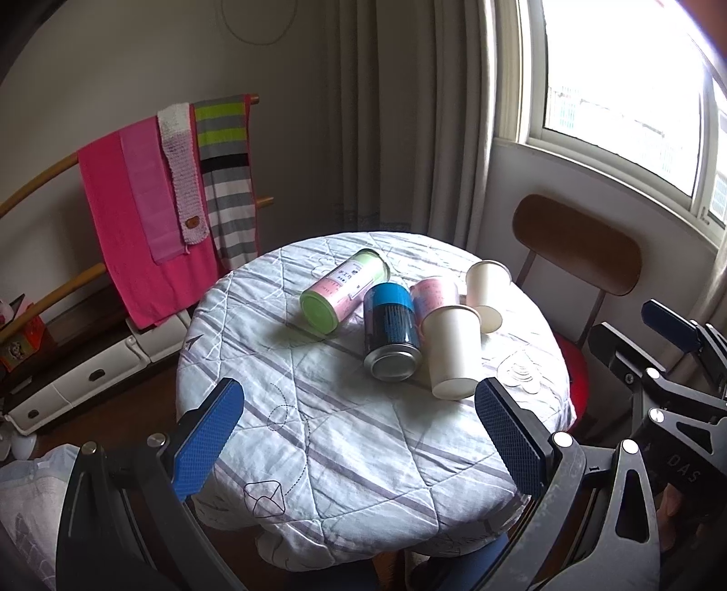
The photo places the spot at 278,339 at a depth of 358 mm.
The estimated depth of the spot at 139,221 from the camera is 772 mm.
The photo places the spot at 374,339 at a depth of 289 mm.
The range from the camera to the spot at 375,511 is 189 mm.
